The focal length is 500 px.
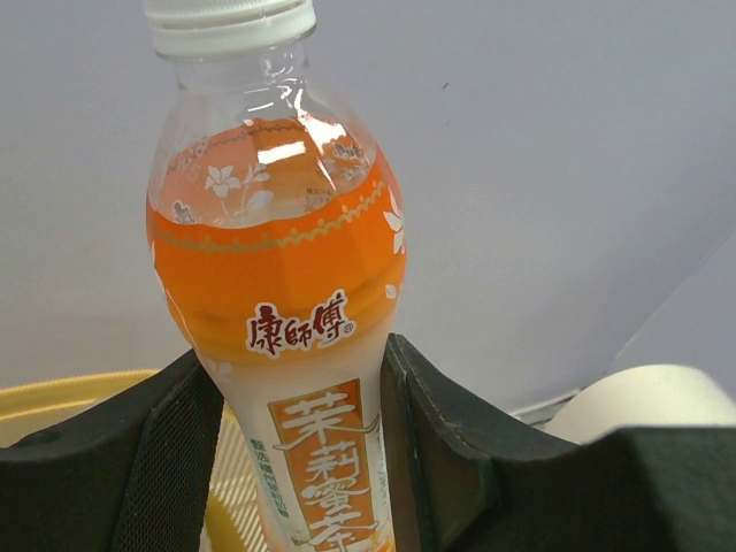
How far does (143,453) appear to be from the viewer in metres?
0.073

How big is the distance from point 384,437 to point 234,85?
0.310 feet

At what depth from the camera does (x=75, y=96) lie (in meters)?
0.249

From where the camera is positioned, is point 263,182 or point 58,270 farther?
point 58,270

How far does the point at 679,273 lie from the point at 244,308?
2.843 feet

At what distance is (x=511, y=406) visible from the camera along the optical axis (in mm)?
852

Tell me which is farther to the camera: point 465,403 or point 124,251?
point 124,251

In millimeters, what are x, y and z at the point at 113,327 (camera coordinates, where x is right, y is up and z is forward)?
(-190, -38, 357)

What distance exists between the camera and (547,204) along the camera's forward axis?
50.3 centimetres

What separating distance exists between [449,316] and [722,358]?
51.4cm

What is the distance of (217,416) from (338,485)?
0.041 m

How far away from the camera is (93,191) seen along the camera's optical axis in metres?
0.285

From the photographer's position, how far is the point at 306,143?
0.300 ft

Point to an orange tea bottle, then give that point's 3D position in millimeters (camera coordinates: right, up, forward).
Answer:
(277, 265), at (-17, 2, 90)

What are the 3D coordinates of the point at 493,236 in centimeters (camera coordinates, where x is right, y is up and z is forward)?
(12.1, 3.8, 49.7)

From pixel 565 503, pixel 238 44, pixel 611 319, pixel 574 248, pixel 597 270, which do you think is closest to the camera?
pixel 565 503

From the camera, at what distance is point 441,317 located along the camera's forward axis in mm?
556

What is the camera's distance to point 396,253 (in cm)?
10.7
